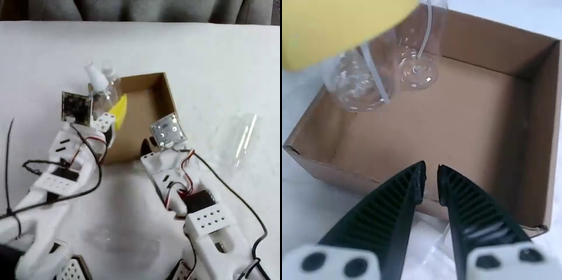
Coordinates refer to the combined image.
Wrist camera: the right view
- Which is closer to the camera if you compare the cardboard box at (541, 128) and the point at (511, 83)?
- The cardboard box at (541, 128)
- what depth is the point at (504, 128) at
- 0.242 m
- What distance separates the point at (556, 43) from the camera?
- 0.223 m
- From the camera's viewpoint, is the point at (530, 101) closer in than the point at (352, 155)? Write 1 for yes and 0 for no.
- 0
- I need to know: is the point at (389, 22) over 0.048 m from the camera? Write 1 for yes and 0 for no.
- 1
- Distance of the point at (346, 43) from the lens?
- 0.089 m
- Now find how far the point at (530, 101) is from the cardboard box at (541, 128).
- 0.066 m
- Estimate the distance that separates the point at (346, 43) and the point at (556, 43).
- 0.202 m
